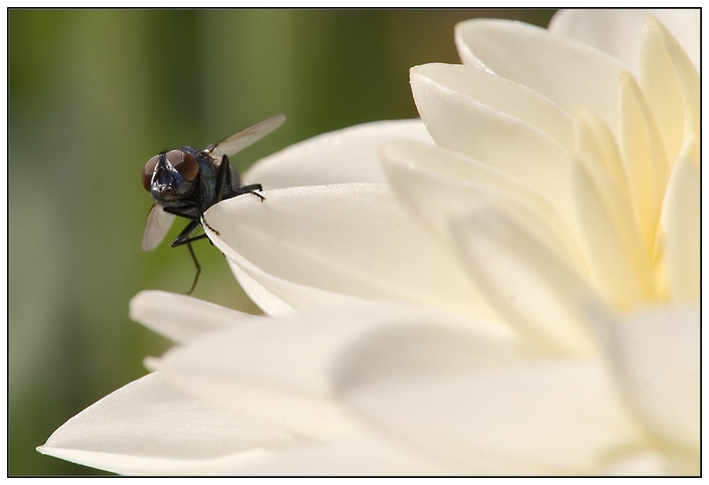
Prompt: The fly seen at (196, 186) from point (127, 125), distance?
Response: 2.3 centimeters

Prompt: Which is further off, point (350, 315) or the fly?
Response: the fly

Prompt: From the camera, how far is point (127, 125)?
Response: 10.2 centimeters

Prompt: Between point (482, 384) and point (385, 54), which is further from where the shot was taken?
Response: point (385, 54)

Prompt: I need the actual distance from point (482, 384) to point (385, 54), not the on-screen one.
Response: 5.8 centimeters

